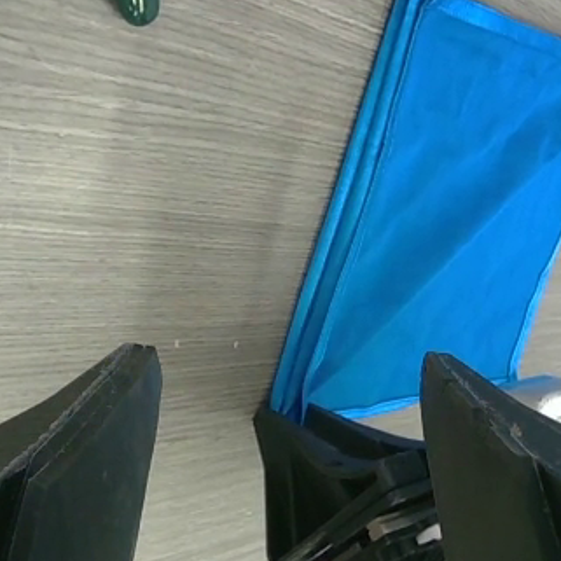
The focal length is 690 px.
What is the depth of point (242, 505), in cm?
39.6
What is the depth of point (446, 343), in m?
0.46
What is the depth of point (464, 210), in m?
0.41
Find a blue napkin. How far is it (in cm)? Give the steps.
Pixel: (488, 117)
Edges: (396, 408), (524, 25)
Size in pixels = sqrt((524 - 396)**2 + (408 - 25)**2) = 404 px
Physical size ~ 24.4 cm
Distance = focal length * physical size / size in pixels = 690 * 24.4 / 404 = 41.7 cm
